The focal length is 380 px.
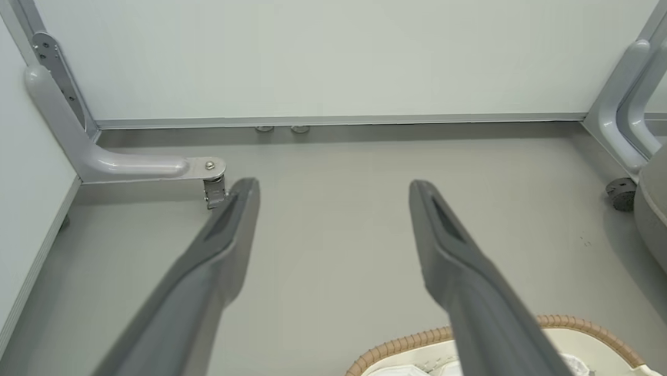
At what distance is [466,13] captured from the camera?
1.860ft

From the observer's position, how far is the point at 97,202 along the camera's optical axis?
615 millimetres

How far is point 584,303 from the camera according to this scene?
0.55m

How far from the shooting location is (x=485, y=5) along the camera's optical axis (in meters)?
0.56

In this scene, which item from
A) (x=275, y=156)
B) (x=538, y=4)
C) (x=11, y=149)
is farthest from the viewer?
(x=275, y=156)

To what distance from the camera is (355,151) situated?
0.74m

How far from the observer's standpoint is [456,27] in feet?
1.91

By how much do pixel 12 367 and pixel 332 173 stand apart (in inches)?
20.84

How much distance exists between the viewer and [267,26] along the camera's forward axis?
544mm

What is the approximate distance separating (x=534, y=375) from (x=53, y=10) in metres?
0.66

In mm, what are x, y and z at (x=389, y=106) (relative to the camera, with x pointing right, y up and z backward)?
(103, 148, -680)

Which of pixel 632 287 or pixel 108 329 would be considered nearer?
pixel 108 329

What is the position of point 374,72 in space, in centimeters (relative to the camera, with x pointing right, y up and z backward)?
(6.9, 19.4, -62.2)

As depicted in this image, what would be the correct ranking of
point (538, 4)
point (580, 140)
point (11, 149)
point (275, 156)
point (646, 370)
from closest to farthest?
point (646, 370) → point (11, 149) → point (538, 4) → point (275, 156) → point (580, 140)

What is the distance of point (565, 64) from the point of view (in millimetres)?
660

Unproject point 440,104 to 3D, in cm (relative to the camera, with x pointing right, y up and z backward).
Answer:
(19.8, 15.5, -69.1)

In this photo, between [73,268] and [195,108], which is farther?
[195,108]

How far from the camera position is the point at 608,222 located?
65.9cm

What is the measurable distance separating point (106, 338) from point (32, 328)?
0.10 metres

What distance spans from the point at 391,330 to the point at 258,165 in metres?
0.37

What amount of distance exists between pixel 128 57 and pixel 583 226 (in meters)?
0.79

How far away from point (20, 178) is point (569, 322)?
0.61 metres

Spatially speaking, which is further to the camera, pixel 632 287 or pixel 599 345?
pixel 632 287
